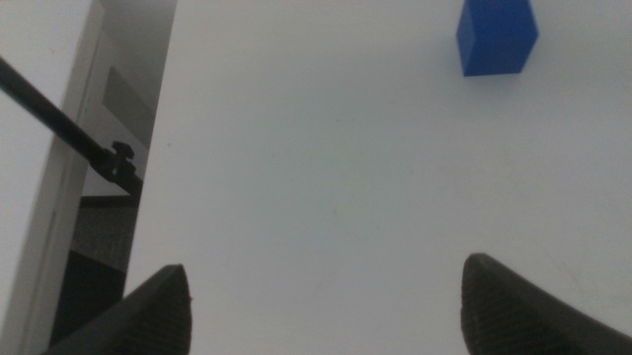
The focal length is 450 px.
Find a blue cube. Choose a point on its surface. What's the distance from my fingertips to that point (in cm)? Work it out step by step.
Where the fingertips would meet: pixel (334, 287), depth: about 11.9 cm
Blue cube: pixel (497, 36), depth: about 36.0 cm
Forward = object depth - fingertip depth = 36.0 - 11.9 = 24.1 cm
Right of the fingertips: about 13.7 cm
Down from the fingertips: about -14.3 cm
Distance = sqrt(forward^2 + right^2 + down^2) = sqrt(24.1^2 + 13.7^2 + (-14.3)^2) = 31.2 cm
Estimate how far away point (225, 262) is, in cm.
36.6
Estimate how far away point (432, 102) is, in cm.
40.3
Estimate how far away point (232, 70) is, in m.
0.447
